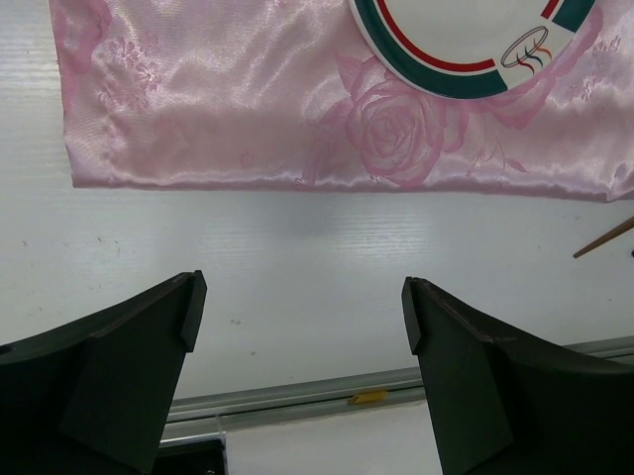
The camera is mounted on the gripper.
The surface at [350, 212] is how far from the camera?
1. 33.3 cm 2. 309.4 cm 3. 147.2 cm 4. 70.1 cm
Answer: 1
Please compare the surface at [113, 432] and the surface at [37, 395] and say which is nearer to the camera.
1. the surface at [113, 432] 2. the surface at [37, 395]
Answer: 2
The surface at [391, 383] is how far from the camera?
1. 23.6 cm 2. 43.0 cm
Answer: 2
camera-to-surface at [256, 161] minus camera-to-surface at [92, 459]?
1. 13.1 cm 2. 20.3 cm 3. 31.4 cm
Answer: 2
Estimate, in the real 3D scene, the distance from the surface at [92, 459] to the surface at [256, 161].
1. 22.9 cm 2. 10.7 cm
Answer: 1
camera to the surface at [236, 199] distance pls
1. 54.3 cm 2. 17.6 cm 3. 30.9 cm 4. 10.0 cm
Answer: 3
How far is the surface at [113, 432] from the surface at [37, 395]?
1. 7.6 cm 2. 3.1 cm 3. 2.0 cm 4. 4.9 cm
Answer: 2
